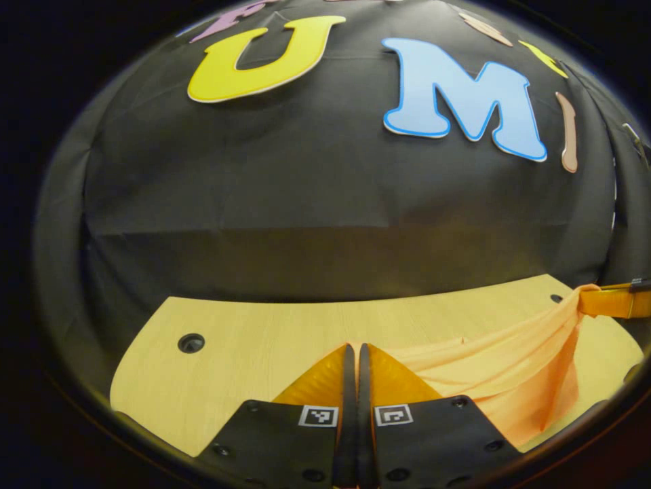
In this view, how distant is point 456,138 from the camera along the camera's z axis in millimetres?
318

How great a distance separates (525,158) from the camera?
310 millimetres

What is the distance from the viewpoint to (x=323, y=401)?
0.247ft

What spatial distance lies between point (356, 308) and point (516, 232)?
0.448m

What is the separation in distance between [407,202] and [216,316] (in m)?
0.449

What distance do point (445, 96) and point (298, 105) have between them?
291 millimetres

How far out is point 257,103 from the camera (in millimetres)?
312

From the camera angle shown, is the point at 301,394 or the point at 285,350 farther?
the point at 285,350

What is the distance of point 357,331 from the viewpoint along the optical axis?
348 mm

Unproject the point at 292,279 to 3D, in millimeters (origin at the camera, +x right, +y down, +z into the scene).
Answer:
(-68, 79, 431)

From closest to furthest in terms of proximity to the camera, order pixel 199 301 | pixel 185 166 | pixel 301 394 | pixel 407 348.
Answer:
1. pixel 301 394
2. pixel 407 348
3. pixel 185 166
4. pixel 199 301

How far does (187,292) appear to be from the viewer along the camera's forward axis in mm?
447

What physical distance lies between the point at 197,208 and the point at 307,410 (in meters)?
0.426

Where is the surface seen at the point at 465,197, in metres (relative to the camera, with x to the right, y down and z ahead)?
(0.273, -0.109, 0.357)

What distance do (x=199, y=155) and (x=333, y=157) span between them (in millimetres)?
266

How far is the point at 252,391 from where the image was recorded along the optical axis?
0.221 meters

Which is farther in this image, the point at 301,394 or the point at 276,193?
the point at 276,193

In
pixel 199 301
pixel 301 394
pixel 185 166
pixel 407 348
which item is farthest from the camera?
pixel 199 301

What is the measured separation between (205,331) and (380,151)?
0.487 m

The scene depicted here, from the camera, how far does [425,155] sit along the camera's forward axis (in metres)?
0.332

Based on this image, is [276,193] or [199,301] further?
[199,301]

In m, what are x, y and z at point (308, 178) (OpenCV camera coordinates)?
(-0.031, -0.130, 0.360)

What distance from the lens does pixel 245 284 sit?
436 millimetres
